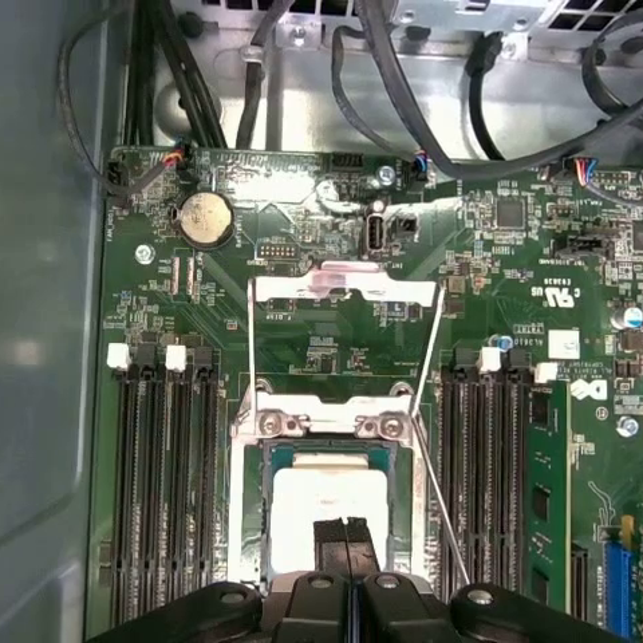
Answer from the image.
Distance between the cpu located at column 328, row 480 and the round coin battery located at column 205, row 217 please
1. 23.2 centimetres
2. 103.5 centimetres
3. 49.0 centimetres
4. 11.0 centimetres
4
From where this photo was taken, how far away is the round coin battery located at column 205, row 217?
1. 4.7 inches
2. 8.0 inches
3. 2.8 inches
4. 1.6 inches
2
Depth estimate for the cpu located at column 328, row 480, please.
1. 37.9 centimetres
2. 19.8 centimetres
2
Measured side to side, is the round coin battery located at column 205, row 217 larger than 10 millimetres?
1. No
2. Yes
2
